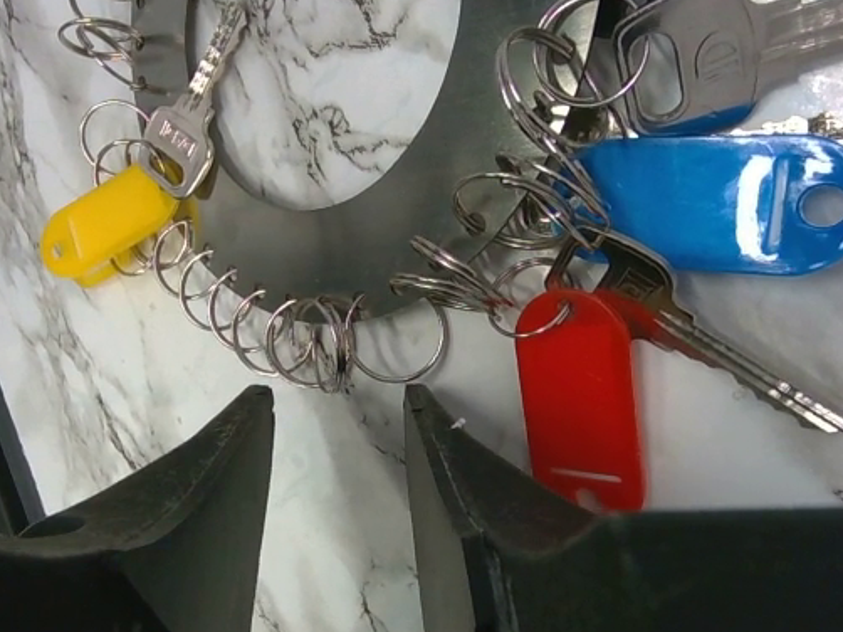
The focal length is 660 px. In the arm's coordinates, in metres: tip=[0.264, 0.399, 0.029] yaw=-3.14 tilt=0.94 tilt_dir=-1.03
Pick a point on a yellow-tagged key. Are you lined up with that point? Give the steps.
Yellow-tagged key: at (111, 224)
Spot straight below the gripper: (372, 387)
Error right in the image ≈ -0.077 m
Error up in the image ≈ 0.041 m
Image right, in the arm's axes = (cos(yaw), sin(yaw)) = (cos(-3.14), sin(-3.14)) = (-1.000, -0.002)
Image up, in the arm's axes = (-sin(yaw), cos(yaw)) = (0.002, -1.000)
Move = error right * image right + error up * image up = -0.077 * (-1.000, -0.002) + 0.041 * (0.002, -1.000) = (0.077, -0.041) m
Goal = tip + move = (0.264, 0.399) + (0.077, -0.041) = (0.341, 0.358) m
Length of the move = sqrt(0.077^2 + (-0.041)^2) = 0.087 m
Lined up (within 0.02 m)? 0.087 >= 0.02, so no
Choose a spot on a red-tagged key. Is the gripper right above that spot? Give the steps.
Red-tagged key: at (581, 392)
Spot straight below the gripper: (372, 387)
Error right in the image ≈ 0.054 m
Error up in the image ≈ 0.008 m
Image right, in the arm's axes = (cos(yaw), sin(yaw)) = (cos(-3.14), sin(-3.14)) = (-1.000, -0.002)
Image up, in the arm's axes = (-sin(yaw), cos(yaw)) = (0.002, -1.000)
Move = error right * image right + error up * image up = 0.054 * (-1.000, -0.002) + 0.008 * (0.002, -1.000) = (-0.054, -0.008) m
Goal = tip + move = (0.264, 0.399) + (-0.054, -0.008) = (0.210, 0.391) m
Length of the move = sqrt((-0.054)^2 + (-0.008)^2) = 0.055 m
Lined up (within 0.02 m)? 0.055 >= 0.02, so no
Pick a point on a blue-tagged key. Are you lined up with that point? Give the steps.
Blue-tagged key: at (712, 199)
Spot straight below the gripper: (372, 387)
Error right in the image ≈ 0.074 m
Error up in the image ≈ 0.042 m
Image right, in the arm's axes = (cos(yaw), sin(yaw)) = (cos(-3.14), sin(-3.14)) = (-1.000, -0.002)
Image up, in the arm's axes = (-sin(yaw), cos(yaw)) = (0.002, -1.000)
Move = error right * image right + error up * image up = 0.074 * (-1.000, -0.002) + 0.042 * (0.002, -1.000) = (-0.074, -0.042) m
Goal = tip + move = (0.264, 0.399) + (-0.074, -0.042) = (0.190, 0.357) m
Length of the move = sqrt((-0.074)^2 + (-0.042)^2) = 0.085 m
Lined up (within 0.02 m)? 0.085 >= 0.02, so no
